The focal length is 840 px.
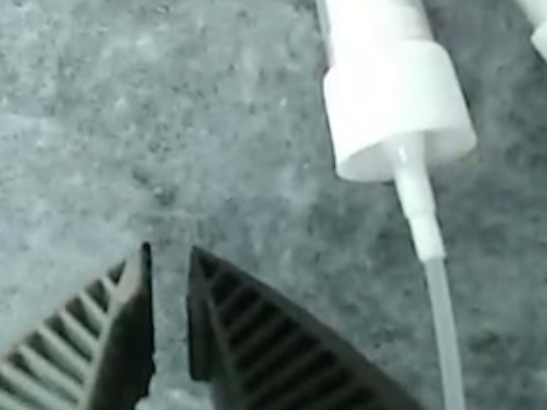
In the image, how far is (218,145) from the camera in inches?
5.63

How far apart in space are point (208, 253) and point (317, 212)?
0.021m

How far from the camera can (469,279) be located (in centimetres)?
13.6

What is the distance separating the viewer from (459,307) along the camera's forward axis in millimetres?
136

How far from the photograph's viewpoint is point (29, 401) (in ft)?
0.321

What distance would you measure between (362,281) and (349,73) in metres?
0.034

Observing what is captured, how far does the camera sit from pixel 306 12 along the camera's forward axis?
14.5 cm

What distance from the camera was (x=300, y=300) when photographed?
0.454 ft

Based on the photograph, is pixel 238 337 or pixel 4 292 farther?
pixel 4 292

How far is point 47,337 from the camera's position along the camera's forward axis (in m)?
0.108

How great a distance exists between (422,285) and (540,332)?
19 millimetres

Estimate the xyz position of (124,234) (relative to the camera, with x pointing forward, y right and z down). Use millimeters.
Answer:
(142, -25, 5)

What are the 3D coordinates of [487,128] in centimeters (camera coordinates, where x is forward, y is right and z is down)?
(14.0, 3.5, -1.3)

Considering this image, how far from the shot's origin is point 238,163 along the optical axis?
5.60 inches

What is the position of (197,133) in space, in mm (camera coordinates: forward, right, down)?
(144, -13, -12)

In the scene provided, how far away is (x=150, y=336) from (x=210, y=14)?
0.057m

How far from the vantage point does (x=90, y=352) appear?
0.349 feet

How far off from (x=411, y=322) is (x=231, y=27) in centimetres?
5.8

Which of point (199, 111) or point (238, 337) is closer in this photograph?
point (238, 337)

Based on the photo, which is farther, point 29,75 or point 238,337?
point 29,75
